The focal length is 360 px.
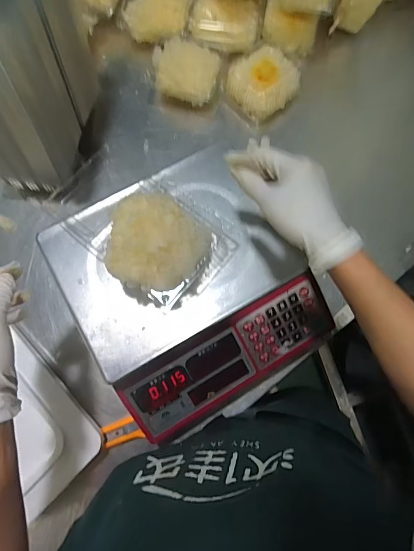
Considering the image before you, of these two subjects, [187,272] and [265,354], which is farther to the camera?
[265,354]

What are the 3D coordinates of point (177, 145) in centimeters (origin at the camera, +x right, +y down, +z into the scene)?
(-5.2, -23.1, 63.5)

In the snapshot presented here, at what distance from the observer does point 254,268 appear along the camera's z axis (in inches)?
18.02

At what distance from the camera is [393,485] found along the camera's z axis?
1.004 metres

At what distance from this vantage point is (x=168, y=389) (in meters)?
0.461

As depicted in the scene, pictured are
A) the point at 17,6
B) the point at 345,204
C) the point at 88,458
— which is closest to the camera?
the point at 17,6

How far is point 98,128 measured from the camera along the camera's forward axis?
631 millimetres

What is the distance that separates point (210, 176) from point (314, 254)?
221 millimetres

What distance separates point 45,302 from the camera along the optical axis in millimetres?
561

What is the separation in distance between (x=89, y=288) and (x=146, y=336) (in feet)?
0.317

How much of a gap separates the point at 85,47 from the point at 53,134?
18.0 cm

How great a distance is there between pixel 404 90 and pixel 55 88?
0.610 meters

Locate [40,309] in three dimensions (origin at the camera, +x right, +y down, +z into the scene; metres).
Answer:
(-0.258, 0.053, 0.557)

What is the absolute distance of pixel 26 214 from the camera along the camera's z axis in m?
0.589

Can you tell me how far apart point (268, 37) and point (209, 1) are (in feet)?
0.406

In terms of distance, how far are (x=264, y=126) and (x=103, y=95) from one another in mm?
293

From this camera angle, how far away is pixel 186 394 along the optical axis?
468 millimetres

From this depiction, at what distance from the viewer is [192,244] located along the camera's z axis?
16.87 inches

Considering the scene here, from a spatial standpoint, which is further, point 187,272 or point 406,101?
point 406,101

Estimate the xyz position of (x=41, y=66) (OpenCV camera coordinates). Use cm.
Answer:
(-20.6, -26.0, 44.5)

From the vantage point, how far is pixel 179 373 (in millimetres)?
465

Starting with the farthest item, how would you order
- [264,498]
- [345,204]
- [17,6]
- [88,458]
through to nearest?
[345,204] → [88,458] → [17,6] → [264,498]

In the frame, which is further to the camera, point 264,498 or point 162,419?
point 162,419
